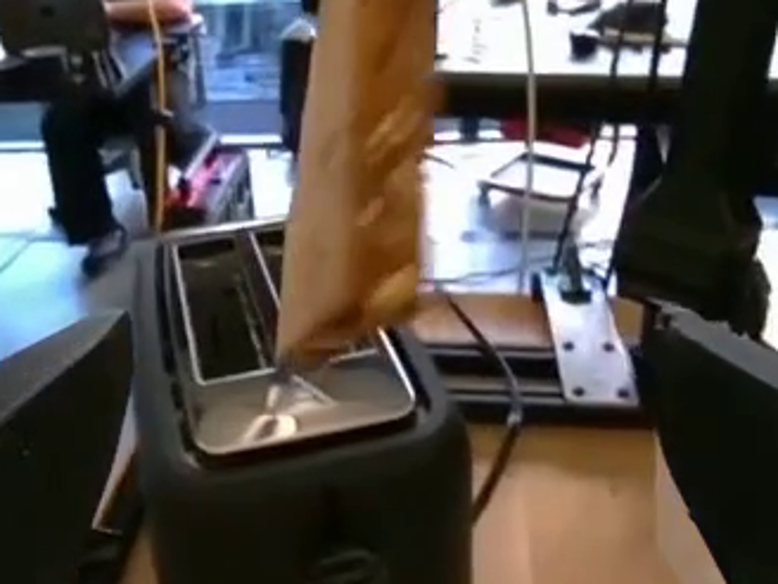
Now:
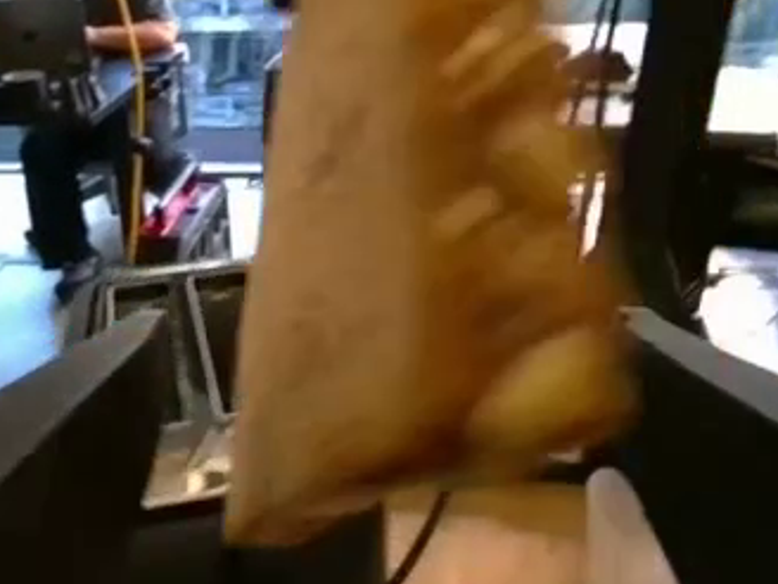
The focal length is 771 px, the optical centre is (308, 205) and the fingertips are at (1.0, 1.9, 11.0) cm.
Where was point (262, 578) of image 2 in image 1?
[359, 516]
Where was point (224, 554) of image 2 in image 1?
[325, 491]
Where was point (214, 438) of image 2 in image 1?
[296, 381]
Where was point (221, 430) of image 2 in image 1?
[300, 375]
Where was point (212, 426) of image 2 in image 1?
[291, 371]
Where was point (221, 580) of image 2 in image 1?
[325, 515]
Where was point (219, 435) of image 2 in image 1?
[299, 379]
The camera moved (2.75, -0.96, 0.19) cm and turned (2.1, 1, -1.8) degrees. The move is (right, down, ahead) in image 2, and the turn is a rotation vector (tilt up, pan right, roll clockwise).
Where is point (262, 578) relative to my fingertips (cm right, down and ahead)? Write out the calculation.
Match in image 1: (359, 516)
Lens distortion: small
With the camera's turn undone = (359, 516) rotated by (-2.1, -1, 1.8) degrees = (336, 550)
Shift in x = 336 - 262 = 74 px
Pixels from centre = 336 - 308 = 28 px
Depth = (focal length * move right - pixels from centre * move ahead) / shift = (771 * 2.75 - 28 * 0.19) / 74 = (2120.25 - 5.32) / 74 = 2114.93 / 74 = 28.6 cm
Right of the camera = (x - centre x) * depth / focal length = (262 - 308) * 28.6 / 771 = -1.7 cm
Down from the camera = (y - centre y) * depth / focal length = (578 - 205) * 28.6 / 771 = 13.8 cm
From the fingertips = (right, down, depth) - fingertips = (-1.7, 13.8, 28.6) - (1.0, 1.9, 11.0) = (-2.7, 11.9, 17.6) cm
Between the fingers? no
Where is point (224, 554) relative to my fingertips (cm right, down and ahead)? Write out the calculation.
Match in image 1: (325, 491)
Lens distortion: small
With the camera's turn undone = (325, 491) rotated by (-2.1, -1, 1.8) degrees = (302, 524)
Shift in x = 302 - 224 = 78 px
Pixels from centre = 302 - 308 = -6 px
Depth = (focal length * move right - pixels from centre * move ahead) / shift = (771 * 2.75 - (-6) * 0.19) / 78 = (2120.25 - (-1.14)) / 78 = 2121.39 / 78 = 27.2 cm
Right of the camera = (x - centre x) * depth / focal length = (224 - 308) * 27.2 / 771 = -3.0 cm
Down from the camera = (y - centre y) * depth / focal length = (554 - 205) * 27.2 / 771 = 12.3 cm
From the fingertips = (right, down, depth) - fingertips = (-3.0, 12.3, 27.2) - (1.0, 1.9, 11.0) = (-4.0, 10.4, 16.2) cm
Between the fingers? no
